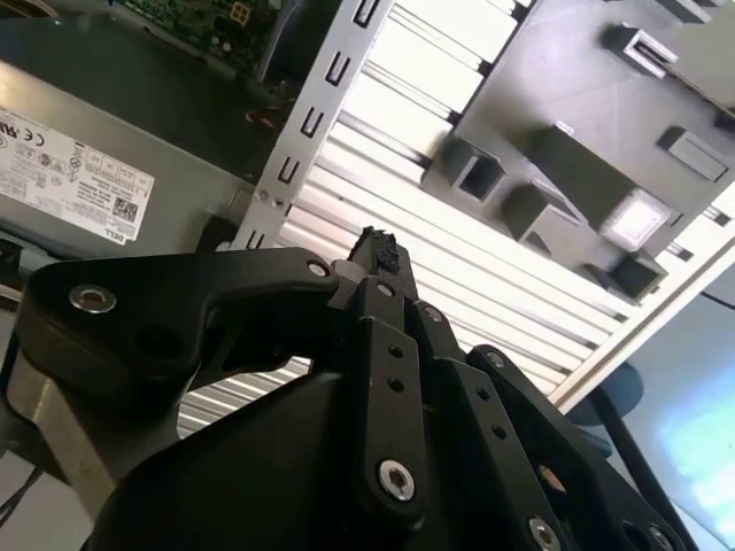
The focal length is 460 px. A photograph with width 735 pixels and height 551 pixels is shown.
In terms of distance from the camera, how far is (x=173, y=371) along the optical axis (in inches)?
2.60

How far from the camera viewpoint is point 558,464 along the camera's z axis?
3.62 inches

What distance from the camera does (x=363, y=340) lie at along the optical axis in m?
0.09

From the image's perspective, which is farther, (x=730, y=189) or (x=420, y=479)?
(x=730, y=189)

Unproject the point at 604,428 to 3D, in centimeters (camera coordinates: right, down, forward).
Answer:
(89.0, 57.7, 168.3)

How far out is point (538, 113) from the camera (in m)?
0.33

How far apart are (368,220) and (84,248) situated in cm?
21.6

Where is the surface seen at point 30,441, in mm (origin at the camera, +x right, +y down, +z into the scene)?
(-57, 28, 76)

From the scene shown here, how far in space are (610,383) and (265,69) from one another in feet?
5.62

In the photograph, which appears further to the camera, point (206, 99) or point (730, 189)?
point (730, 189)

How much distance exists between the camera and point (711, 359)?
1.53 m

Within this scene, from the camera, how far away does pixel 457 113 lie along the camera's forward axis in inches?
13.34

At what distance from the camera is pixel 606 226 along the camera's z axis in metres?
0.23

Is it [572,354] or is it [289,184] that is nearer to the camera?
[289,184]

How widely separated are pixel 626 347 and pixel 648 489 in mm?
1176

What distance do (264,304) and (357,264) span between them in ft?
0.15

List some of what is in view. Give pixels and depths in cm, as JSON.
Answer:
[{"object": "slatted table", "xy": [424, 52], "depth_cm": 31.6}]

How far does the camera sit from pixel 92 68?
21.7cm
